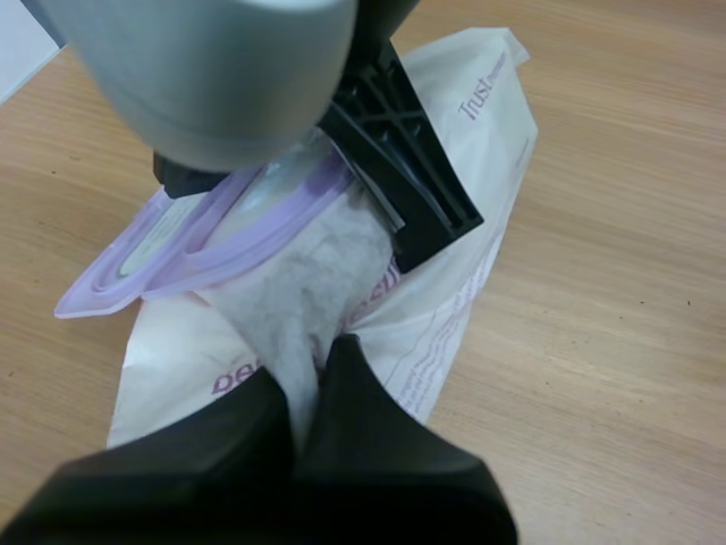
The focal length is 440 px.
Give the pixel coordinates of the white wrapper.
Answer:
(374,329)

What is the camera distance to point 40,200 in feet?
0.753

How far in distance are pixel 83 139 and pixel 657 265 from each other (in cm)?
32.8

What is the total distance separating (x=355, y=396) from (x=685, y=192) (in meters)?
0.265

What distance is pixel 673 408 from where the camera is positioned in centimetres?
19.6

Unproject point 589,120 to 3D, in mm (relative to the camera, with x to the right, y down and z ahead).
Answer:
(142, -97, 284)

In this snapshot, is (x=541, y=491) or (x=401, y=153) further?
(x=541, y=491)

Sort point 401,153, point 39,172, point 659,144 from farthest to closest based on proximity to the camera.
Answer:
point 659,144, point 39,172, point 401,153

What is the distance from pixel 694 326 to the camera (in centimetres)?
21.7

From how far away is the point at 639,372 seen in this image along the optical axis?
20.3 centimetres

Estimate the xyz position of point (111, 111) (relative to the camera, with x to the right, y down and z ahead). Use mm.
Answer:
(-157, -96, 265)

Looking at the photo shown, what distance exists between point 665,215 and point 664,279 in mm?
45

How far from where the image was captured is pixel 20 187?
0.762ft

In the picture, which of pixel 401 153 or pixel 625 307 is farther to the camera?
pixel 625 307

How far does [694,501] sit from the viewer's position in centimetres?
17.8

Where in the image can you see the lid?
(148, 261)

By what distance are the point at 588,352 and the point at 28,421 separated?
0.800ft

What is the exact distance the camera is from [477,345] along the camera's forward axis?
205 mm

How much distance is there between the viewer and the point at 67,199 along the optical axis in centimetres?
23.1
